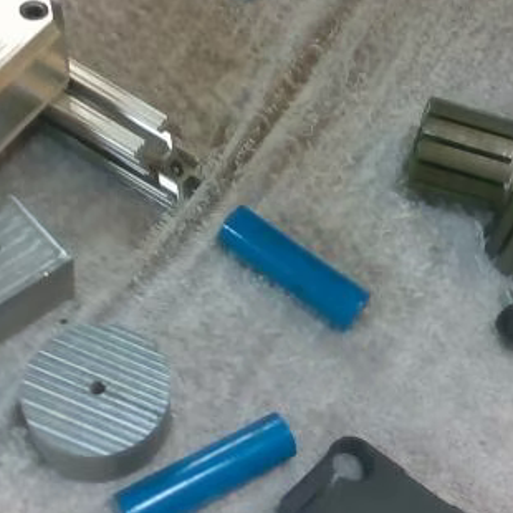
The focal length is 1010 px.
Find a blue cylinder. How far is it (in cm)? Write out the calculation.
Position in the image: (219, 469)
Opposite edges: (193, 454), (216, 498)
Span in the image = sqrt((216 - 193)^2 + (498 - 454)^2) = 50 px
True span ≈ 1.7 cm
Depth = focal length * true span / span in the image = 1010 * 1.7 / 50 = 34.3 cm
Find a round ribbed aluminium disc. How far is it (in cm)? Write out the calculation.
Position in the image: (95, 394)
Opposite edges: (94, 326), (94, 480)
Span in the image = 480 - 326 = 154 px
True span ≈ 5.3 cm
Depth = focal length * true span / span in the image = 1010 * 5.3 / 154 = 34.8 cm
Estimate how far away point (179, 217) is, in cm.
41.1
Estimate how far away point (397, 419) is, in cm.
39.0
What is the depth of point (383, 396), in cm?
39.3
